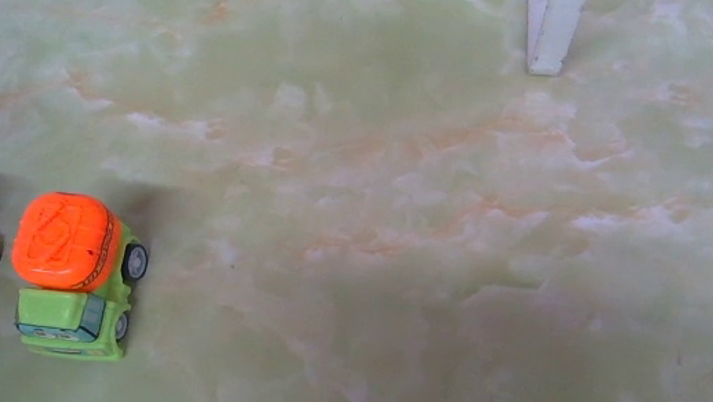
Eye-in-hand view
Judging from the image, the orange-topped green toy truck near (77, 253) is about five centimetres long.
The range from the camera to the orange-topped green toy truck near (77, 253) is sixteen centimetres.
